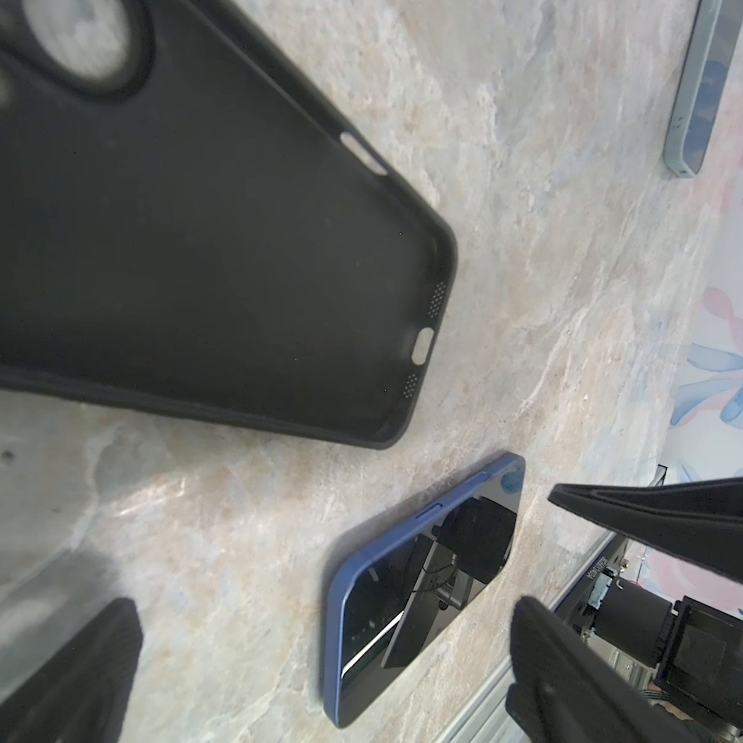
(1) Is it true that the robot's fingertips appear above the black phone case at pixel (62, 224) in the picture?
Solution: No.
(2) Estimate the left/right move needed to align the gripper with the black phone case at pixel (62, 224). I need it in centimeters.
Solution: Close to 4.6 centimeters left.
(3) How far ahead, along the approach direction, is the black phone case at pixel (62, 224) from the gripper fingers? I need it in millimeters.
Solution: Roughly 19 millimeters.
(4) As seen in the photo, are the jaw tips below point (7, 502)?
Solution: Yes.
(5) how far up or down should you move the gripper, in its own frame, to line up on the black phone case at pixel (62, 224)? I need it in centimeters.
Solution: The gripper should go 7.8 centimeters up.
